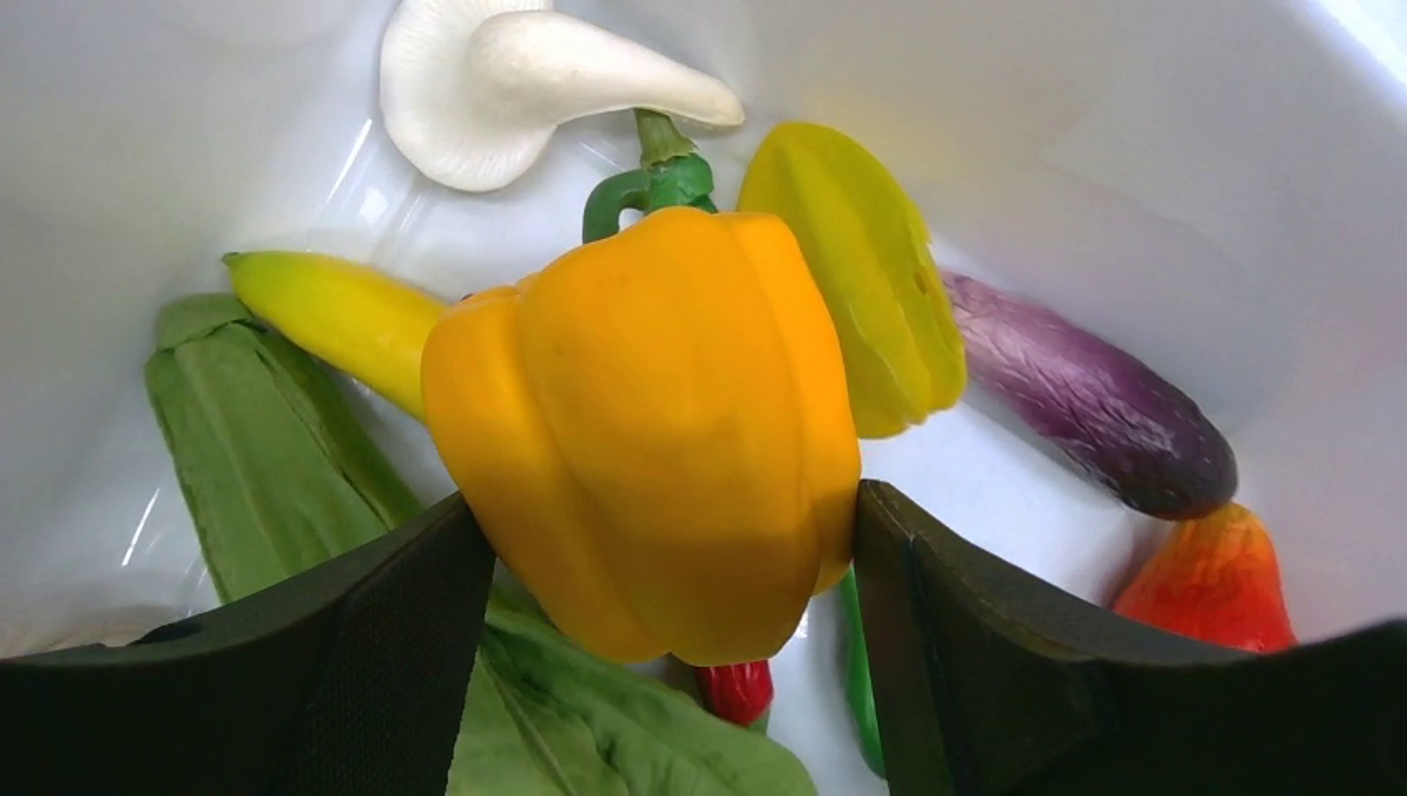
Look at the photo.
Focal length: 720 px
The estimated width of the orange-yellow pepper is 6.8 centimetres.
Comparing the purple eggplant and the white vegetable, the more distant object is the purple eggplant.
